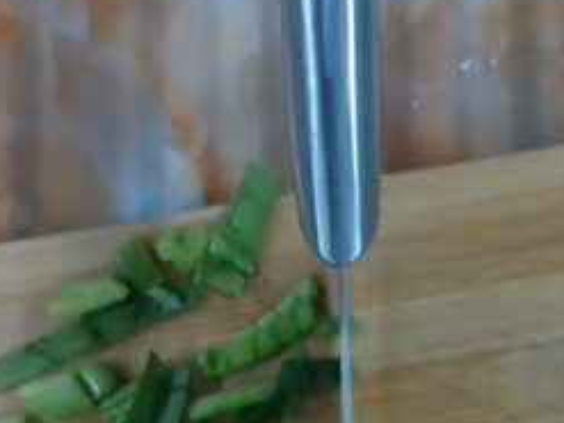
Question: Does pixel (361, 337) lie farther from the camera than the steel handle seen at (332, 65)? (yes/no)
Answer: yes

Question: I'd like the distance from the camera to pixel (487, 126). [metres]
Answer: Approximately 0.327 m.

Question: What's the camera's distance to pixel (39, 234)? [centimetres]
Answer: Close to 33.7 cm.

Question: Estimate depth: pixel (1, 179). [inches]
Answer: That's 13.5 in.

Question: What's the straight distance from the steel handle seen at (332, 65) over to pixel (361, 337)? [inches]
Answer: Somewhere around 6.1 in.

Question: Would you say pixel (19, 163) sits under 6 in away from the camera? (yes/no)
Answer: no

